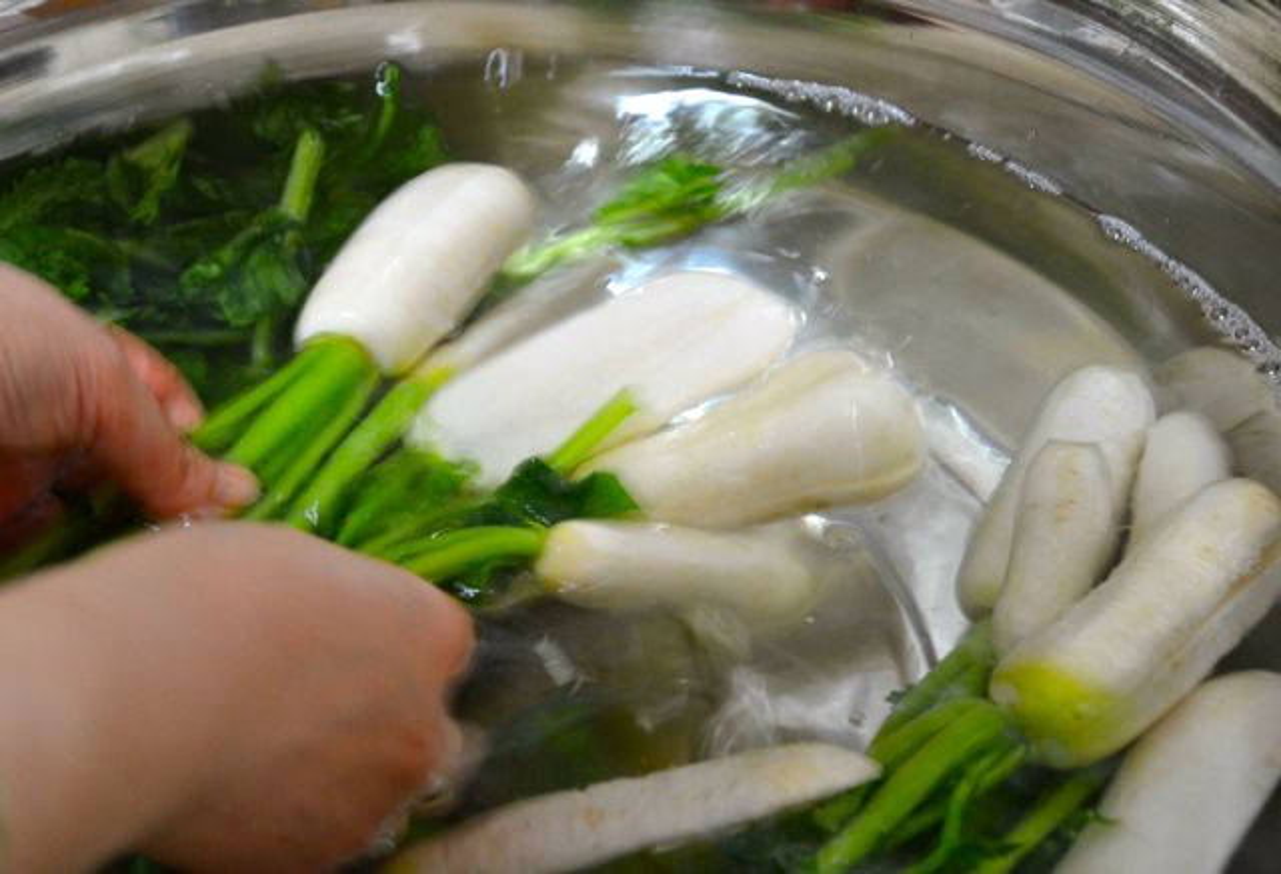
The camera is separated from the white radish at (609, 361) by 63.6 cm.
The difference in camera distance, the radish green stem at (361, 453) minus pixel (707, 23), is -12.1 cm.
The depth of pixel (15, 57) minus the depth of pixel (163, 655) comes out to 24.2 cm.
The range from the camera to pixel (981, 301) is 68.9 cm.
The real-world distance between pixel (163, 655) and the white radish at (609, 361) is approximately 23.2 cm.
